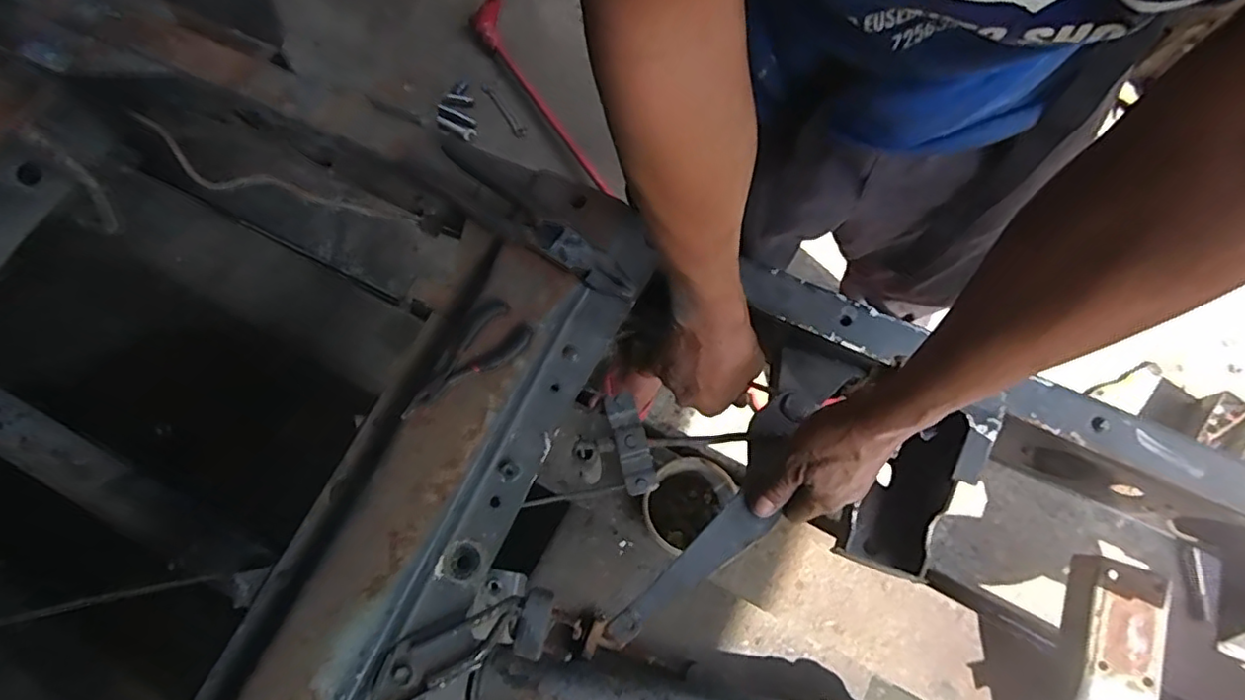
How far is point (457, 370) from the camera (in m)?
0.495
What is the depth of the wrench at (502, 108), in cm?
139.1
